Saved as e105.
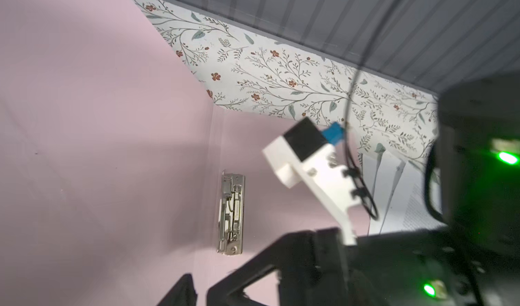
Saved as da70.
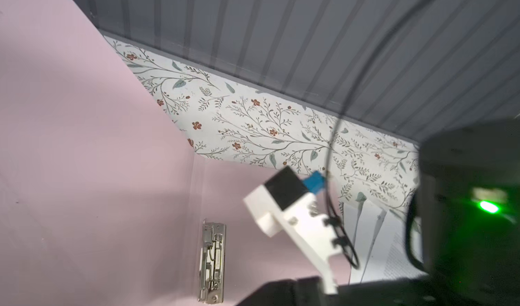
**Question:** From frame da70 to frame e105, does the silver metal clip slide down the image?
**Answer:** no

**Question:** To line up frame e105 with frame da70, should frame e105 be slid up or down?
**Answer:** down

